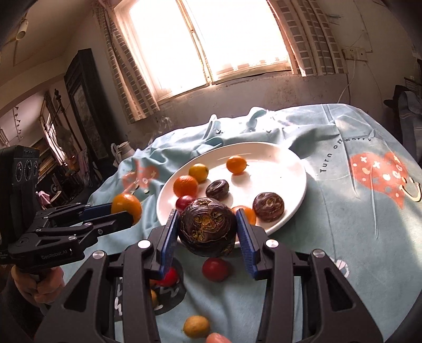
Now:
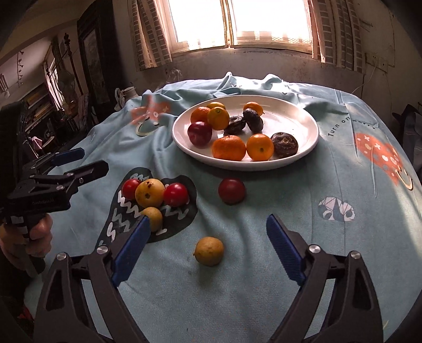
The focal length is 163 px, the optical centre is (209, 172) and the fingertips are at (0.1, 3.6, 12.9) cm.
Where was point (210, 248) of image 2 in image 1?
[194, 327]
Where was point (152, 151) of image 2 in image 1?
[142, 230]
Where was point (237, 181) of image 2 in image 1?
[219, 262]
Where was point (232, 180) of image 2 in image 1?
[214, 262]
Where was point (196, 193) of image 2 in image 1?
[184, 274]
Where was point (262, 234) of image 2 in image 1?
[243, 312]
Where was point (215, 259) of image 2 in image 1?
[201, 335]
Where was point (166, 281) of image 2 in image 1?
out of view
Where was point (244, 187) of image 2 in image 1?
[229, 264]
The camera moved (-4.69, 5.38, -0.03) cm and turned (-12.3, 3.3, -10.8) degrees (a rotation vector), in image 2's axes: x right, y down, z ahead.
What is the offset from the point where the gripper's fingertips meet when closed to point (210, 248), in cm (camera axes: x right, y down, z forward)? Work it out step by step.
In image 1: (194, 327)
Lens distortion: too large to triangulate
Depth by eye ≈ 12.8 cm
Right of the camera ≈ 0.1 cm
Down from the camera ≈ 6.5 cm
Offset = (right, down, depth) - fingertips = (0.1, 6.5, 12.8) - (0.1, 3.6, 12.9) = (0.0, 2.9, -0.1) cm
Between the fingers? no
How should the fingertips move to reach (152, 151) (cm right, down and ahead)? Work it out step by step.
In image 1: (142, 230)
Lens distortion: too large to triangulate
Depth by eye ≈ 24.9 cm
Right of the camera ≈ -9.0 cm
Down from the camera ≈ -3.3 cm
Offset = (right, down, depth) - fingertips = (-9.0, -3.3, 24.9) - (0.1, 3.6, 12.9) = (-9.1, -6.9, 12.0) cm
Between the fingers? no
